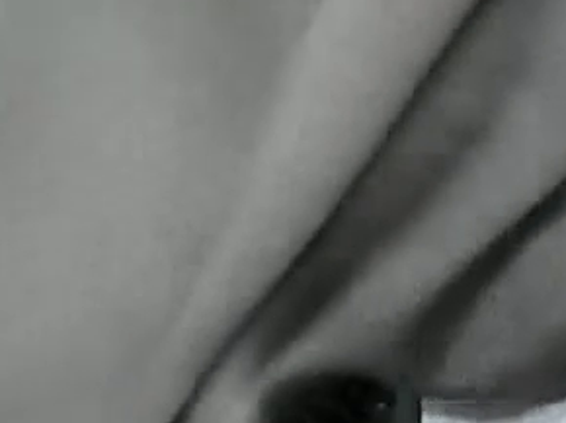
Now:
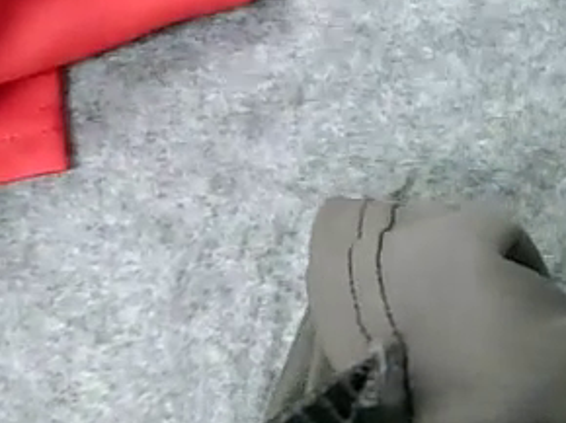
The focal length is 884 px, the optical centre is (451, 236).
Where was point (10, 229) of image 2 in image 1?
out of view
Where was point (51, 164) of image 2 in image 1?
out of view
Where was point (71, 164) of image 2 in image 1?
out of view
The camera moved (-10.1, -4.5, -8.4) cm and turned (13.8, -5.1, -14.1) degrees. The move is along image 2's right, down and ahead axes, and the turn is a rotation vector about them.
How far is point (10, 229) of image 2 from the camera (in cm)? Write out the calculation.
Same point in image 1: out of view, so can't triangulate
Depth by eye: about 23.3 cm
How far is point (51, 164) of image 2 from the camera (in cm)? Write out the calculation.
Same point in image 1: out of view, so can't triangulate
Depth by eye: about 22.9 cm
